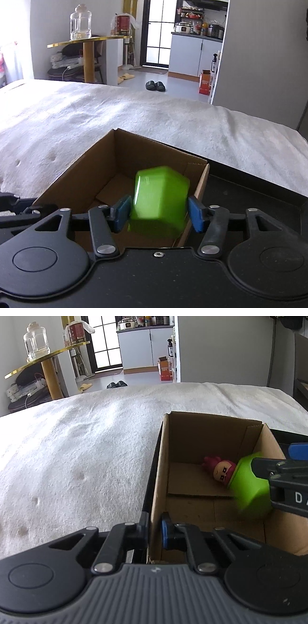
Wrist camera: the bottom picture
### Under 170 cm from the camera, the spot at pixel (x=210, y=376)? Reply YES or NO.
YES

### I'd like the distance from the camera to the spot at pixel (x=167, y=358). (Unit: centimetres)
Approximately 169.9 cm

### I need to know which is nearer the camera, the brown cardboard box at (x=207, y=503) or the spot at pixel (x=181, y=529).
The spot at pixel (x=181, y=529)

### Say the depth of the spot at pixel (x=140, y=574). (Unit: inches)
Approximately 2.2 in

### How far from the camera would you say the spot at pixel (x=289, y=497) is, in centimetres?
Approximately 8.1 cm

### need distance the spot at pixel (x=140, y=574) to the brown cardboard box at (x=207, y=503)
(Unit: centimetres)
Approximately 18.4 cm

